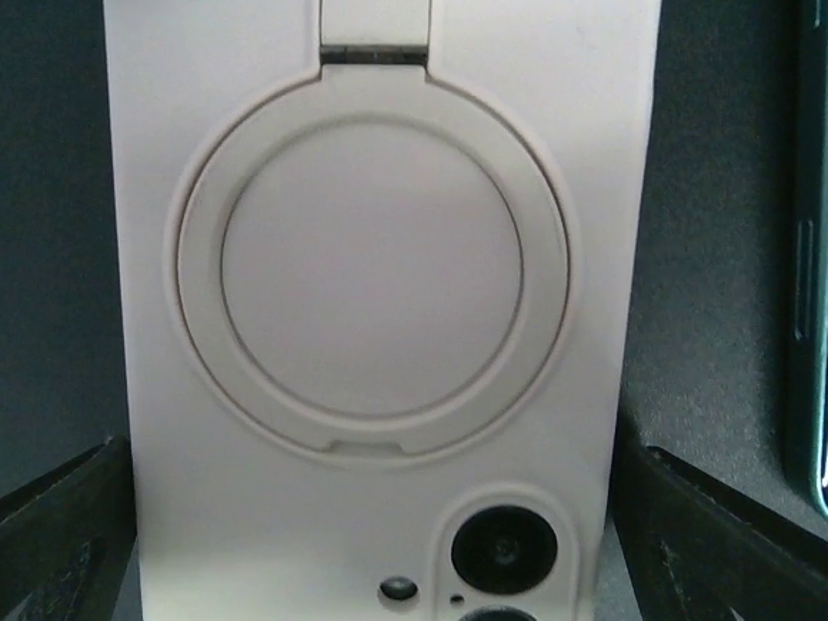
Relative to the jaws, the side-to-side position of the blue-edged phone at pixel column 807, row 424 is 6.8 centimetres to the right.
